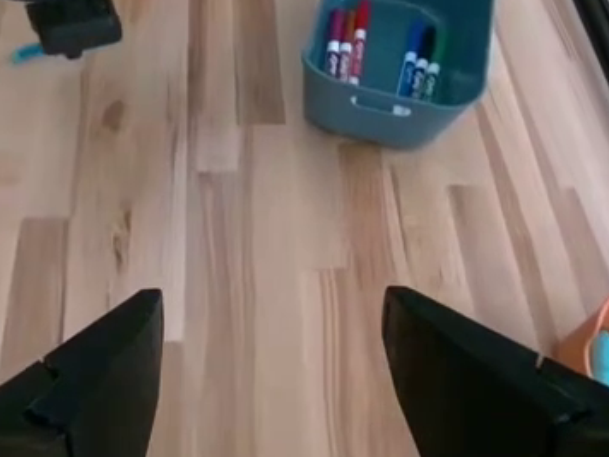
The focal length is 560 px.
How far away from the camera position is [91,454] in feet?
0.210

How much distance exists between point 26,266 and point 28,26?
25.2 centimetres

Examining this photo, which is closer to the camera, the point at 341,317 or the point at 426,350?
the point at 426,350

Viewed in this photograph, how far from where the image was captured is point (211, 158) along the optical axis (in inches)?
18.51

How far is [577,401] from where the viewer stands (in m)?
0.068

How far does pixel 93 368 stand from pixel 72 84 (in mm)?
475

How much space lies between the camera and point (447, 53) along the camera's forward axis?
546 millimetres

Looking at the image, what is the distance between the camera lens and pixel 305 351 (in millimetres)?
414

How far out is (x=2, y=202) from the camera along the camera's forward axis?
0.421 m

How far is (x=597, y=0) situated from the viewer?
1.994 feet

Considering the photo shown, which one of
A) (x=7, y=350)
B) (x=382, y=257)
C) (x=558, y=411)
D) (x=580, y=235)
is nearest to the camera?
(x=558, y=411)

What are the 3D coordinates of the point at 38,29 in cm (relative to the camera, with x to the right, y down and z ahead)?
(-17.5, -13.1, 34.0)

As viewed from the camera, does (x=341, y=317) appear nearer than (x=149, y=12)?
Yes

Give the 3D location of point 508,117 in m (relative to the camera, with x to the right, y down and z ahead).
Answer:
(0.186, -0.104, 0.540)

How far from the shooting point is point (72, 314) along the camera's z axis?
395 mm

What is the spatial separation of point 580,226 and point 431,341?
18.20 inches

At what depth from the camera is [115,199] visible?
44.0 cm

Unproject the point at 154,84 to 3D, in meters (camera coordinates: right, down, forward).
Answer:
(-0.138, -0.133, 0.494)

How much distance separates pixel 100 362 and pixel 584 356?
1.266 feet

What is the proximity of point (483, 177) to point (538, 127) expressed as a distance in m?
0.083

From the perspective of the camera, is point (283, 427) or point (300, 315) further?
point (300, 315)

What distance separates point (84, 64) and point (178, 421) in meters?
0.331

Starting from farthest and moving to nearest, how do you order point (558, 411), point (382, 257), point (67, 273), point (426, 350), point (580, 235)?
point (580, 235), point (382, 257), point (67, 273), point (426, 350), point (558, 411)
